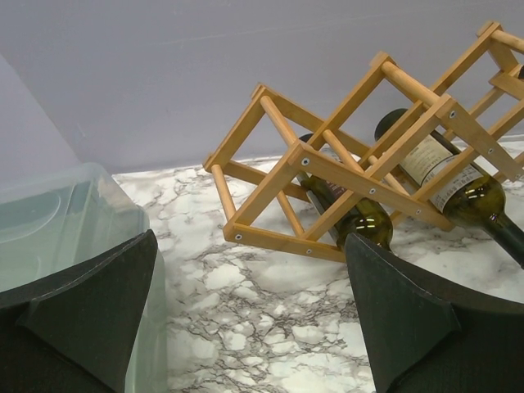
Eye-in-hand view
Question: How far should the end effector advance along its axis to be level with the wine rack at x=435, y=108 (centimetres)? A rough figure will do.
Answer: 17 cm

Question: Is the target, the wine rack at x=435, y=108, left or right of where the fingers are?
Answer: Right

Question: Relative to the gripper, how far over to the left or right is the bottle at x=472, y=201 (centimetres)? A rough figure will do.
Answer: Right: 26 cm

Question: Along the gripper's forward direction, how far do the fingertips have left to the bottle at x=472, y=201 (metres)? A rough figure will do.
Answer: 0.16 m

